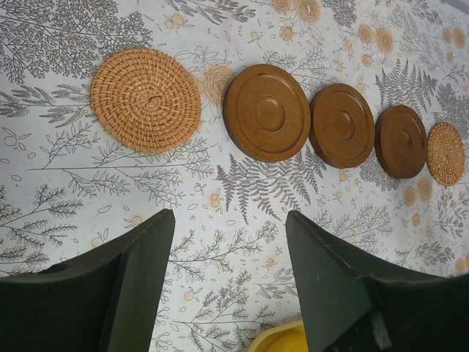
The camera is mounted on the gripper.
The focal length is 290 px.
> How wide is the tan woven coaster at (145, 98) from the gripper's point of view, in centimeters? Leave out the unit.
9.7
